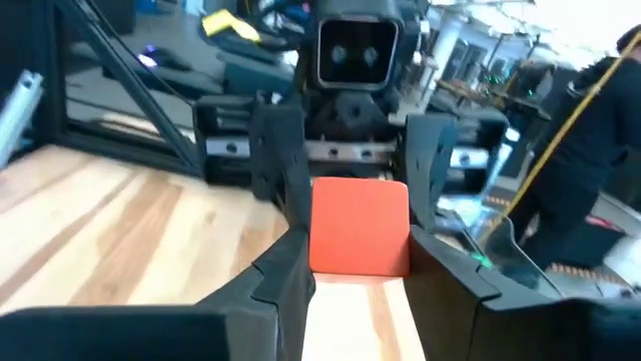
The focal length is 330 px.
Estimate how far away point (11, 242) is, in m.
0.334
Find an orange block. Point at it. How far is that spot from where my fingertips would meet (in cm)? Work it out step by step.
Where the fingertips would meet: at (357, 238), depth ~ 10.9 cm
Orange block: at (359, 245), depth ~ 10.0 cm
Forward = object depth - fingertip depth = 10.0 - 10.9 = -0.9 cm
Right of the fingertips ~ 0.0 cm
Down from the fingertips ~ 0.1 cm
Distance = sqrt(forward**2 + right**2 + down**2) = sqrt((-0.9)**2 + 0.0**2 + 0.1**2) = 0.9 cm
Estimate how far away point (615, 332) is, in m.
0.036
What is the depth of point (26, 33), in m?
0.429
